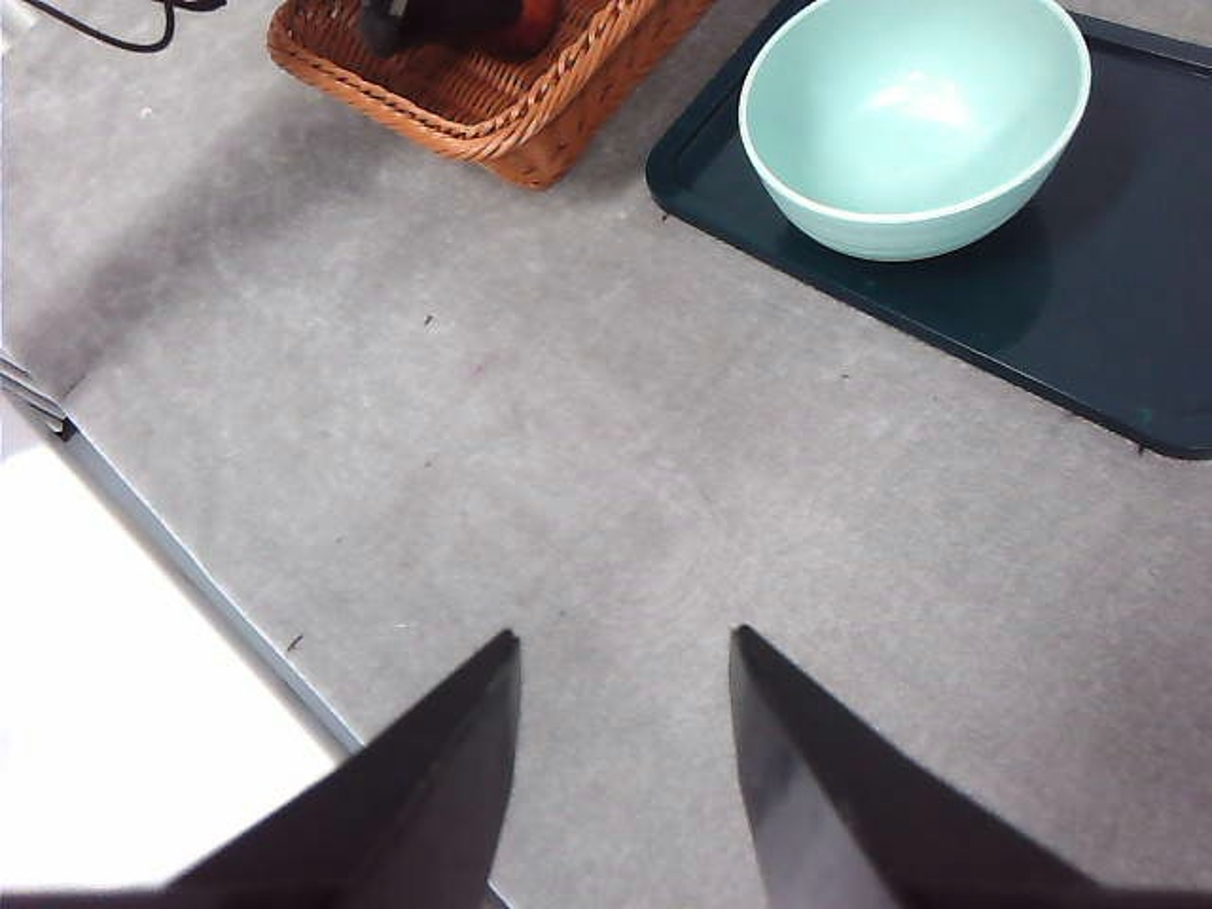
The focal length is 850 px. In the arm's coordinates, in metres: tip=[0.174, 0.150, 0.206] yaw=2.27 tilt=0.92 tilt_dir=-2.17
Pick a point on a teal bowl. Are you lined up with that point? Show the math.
Teal bowl: at (906, 122)
Going straight down, the gripper lands at: (803, 806)
Offset right in the image ~ 0.071 m
Offset up in the image ~ 0.265 m
Image right, in the arm's axes = (cos(yaw), sin(yaw)) = (cos(2.27), sin(2.27)) = (-0.644, 0.765)
Image up, in the arm's axes = (-sin(yaw), cos(yaw)) = (-0.765, -0.644)
Move = offset right * image right + offset up * image up = 0.071 * (-0.644, 0.765) + 0.265 * (-0.765, -0.644) = (-0.248, -0.116) m
New position = tip + move = (0.174, 0.150) + (-0.248, -0.116) = (-0.074, 0.034) m
Distance to move = sqrt((-0.248)**2 + (-0.116)**2) = 0.274 m
Lined up (within 0.02 m)? 0.274 >= 0.02, so no
